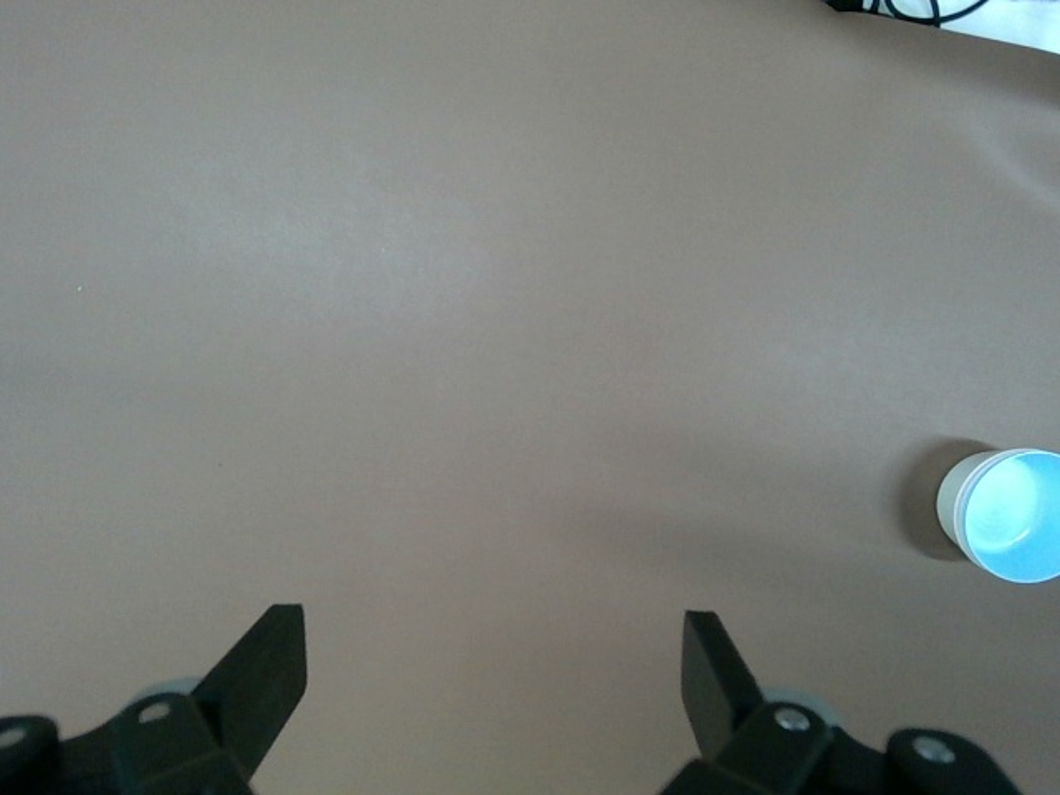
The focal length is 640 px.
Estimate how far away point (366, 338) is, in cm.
59.4
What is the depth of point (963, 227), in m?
0.587
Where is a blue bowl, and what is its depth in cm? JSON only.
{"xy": [1014, 520], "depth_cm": 59.0}
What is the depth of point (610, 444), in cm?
60.3
